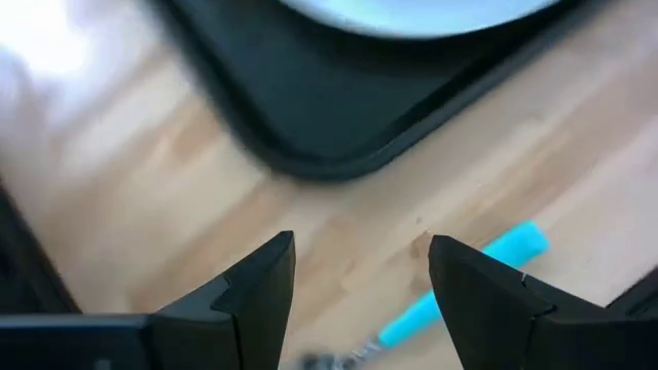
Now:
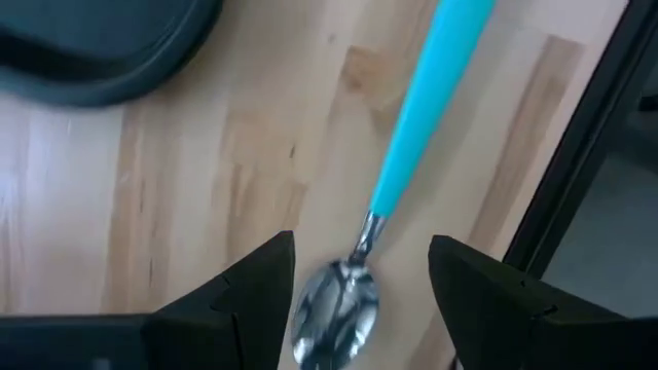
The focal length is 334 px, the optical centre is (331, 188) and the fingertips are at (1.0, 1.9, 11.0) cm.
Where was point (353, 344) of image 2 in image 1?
out of view
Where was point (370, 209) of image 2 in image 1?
[379, 336]
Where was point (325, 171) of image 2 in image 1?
[364, 291]
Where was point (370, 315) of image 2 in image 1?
out of view
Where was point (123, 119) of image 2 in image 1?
[257, 185]
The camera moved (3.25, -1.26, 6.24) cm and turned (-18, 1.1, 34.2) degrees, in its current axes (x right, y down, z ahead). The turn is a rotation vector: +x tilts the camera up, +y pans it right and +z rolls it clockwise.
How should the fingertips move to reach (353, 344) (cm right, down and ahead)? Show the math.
Same point in image 1: out of view, so can't triangulate
Estimated depth ≈ 15.9 cm
Right of the camera = (x - centre x) · depth / focal length = (353 - 331) · 15.9 / 334 = 1.0 cm
Down from the camera = (y - centre y) · depth / focal length = (344 - 188) · 15.9 / 334 = 7.4 cm
From the fingertips = (right, down, depth) - fingertips = (1.0, 7.4, 15.9) - (1.0, 1.9, 11.0) = (0.0, 5.5, 4.9) cm
Would closing now pinch that exact spot? no
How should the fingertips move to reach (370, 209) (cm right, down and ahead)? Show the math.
Same point in image 1: (379, 336)
Lens distortion: small
Corrected for the turn = (379, 336) rotated by (18, -1.1, -34.2) degrees = (410, 182)
Disparity in x = 410 - 370 = 40 px
Pixels from centre = 410 - 331 = 79 px
Depth = (focal length · move right - pixels from centre · move ahead) / disparity = (334 · 3.25 - 79 · 6.24) / 40 = (1085.5 - 492.96) / 40 = 592.54 / 40 = 14.8 cm
Right of the camera = (x - centre x) · depth / focal length = (370 - 331) · 14.8 / 334 = 1.7 cm
Down from the camera = (y - centre y) · depth / focal length = (209 - 188) · 14.8 / 334 = 0.9 cm
From the fingertips = (right, down, depth) - fingertips = (1.7, 0.9, 14.8) - (1.0, 1.9, 11.0) = (0.7, -1.0, 3.8) cm
Would closing now pinch that exact spot? no
